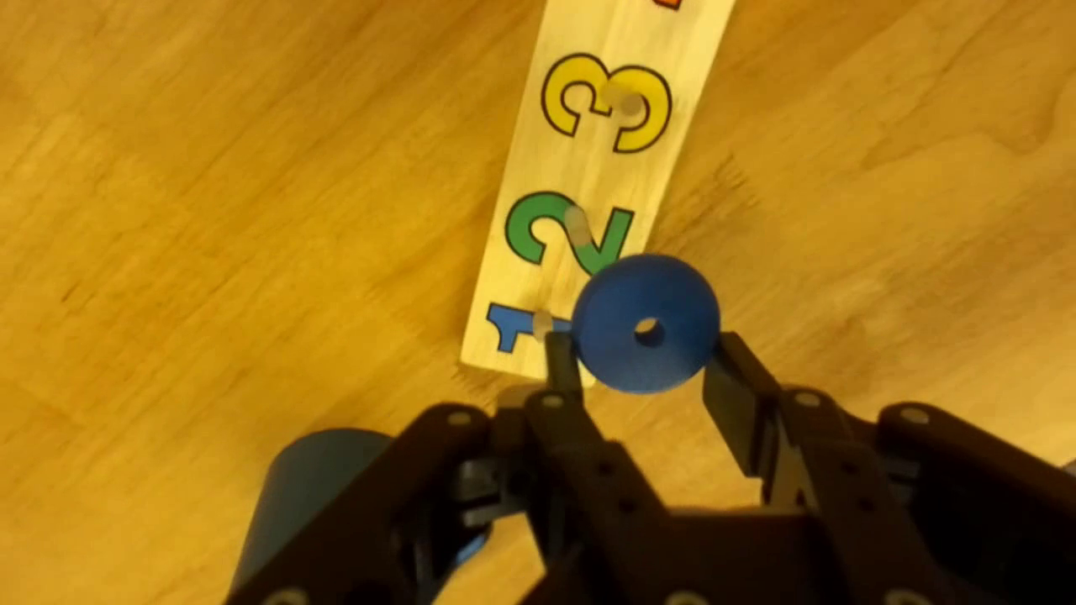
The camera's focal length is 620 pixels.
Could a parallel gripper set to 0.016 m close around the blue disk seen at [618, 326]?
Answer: No.
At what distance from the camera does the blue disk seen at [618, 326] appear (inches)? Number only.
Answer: 6.5
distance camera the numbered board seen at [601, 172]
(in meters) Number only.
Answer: 0.214
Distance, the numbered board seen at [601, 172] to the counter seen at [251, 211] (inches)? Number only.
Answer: 4.8
